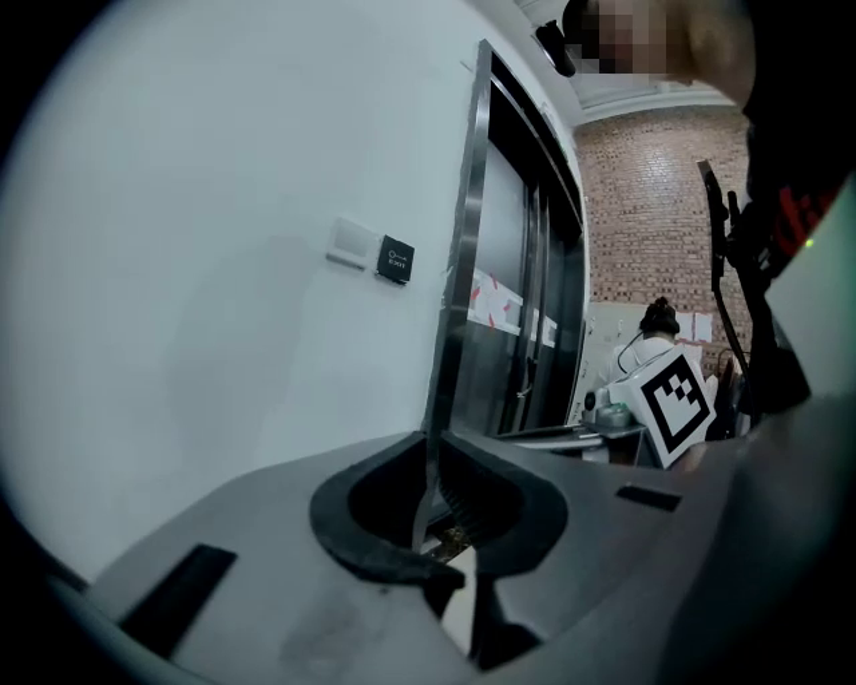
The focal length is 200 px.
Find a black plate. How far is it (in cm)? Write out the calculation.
Pixel: (393, 258)
Edges: (379, 257), (411, 263)
Apparent size = sqrt((411 - 379)^2 + (263 - 257)^2) = 33 px
Real size: about 7.0 cm
Distance = focal length * real size / apparent size = 200 * 7.0 / 33 = 42.4 cm
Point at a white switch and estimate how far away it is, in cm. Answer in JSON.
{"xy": [352, 242], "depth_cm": 34.9}
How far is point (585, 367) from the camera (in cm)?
205.3
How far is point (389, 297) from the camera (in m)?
0.420
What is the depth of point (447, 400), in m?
0.537
